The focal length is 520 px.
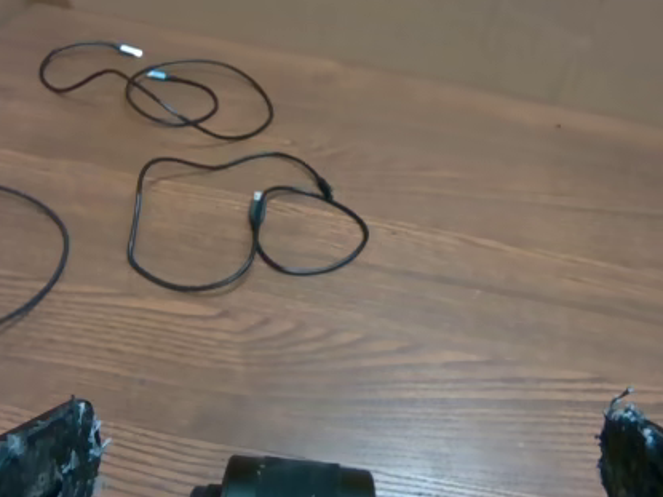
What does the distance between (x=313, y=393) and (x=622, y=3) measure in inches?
28.37

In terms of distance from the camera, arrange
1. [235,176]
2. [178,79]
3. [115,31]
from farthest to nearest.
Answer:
[115,31]
[178,79]
[235,176]

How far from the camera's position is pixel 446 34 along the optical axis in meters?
0.802

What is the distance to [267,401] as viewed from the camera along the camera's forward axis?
421mm

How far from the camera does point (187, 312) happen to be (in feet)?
1.548

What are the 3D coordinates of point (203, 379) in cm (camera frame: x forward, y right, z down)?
(42.8, -10.4, 10.7)

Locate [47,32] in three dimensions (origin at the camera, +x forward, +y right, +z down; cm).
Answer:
(79.1, -42.4, -32.2)

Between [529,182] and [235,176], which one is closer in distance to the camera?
[235,176]

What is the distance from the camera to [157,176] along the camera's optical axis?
597mm

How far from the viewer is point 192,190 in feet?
1.925

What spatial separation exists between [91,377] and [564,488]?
0.383 metres

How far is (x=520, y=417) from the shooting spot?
437mm

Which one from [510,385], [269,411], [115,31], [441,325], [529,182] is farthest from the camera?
[115,31]

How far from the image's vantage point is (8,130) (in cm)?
62.0

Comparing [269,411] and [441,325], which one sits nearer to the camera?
[269,411]

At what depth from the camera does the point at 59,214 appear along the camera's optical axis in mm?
537

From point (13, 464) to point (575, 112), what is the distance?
929 mm

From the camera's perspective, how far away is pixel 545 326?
1.676 ft

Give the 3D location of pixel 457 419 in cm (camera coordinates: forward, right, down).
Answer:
(42.9, 10.6, 14.3)

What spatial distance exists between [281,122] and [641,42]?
1.855 ft

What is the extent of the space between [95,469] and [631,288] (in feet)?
1.990

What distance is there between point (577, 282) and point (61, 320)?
515 mm
